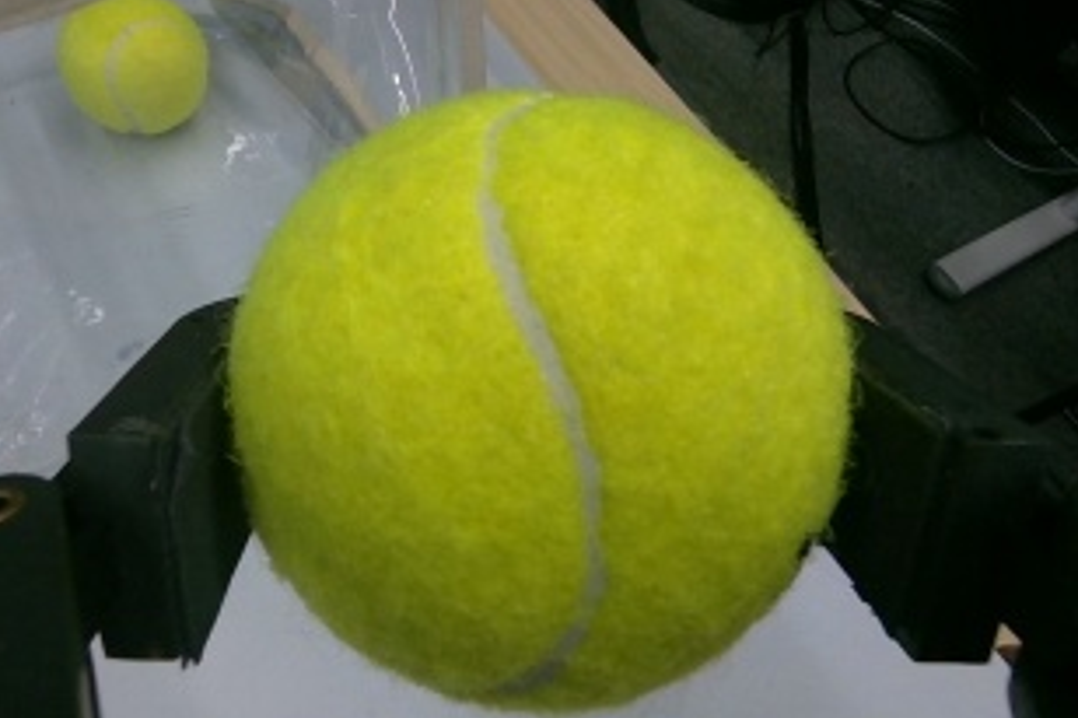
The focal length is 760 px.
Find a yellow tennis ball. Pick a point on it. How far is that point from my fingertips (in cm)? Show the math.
Where the fingertips would meet: at (513, 344), depth: about 11.2 cm
Yellow tennis ball: at (540, 355), depth: about 6.2 cm
Forward = object depth - fingertip depth = 6.2 - 11.2 = -5.0 cm
Right of the fingertips: about -0.2 cm
Down from the fingertips: about -0.2 cm
Total distance = sqrt(forward^2 + right^2 + down^2) = sqrt((-5.0)^2 + (-0.2)^2 + (-0.2)^2) = 5.0 cm
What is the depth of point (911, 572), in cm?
7.3
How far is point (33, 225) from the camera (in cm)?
34.9
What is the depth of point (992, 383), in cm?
118.1
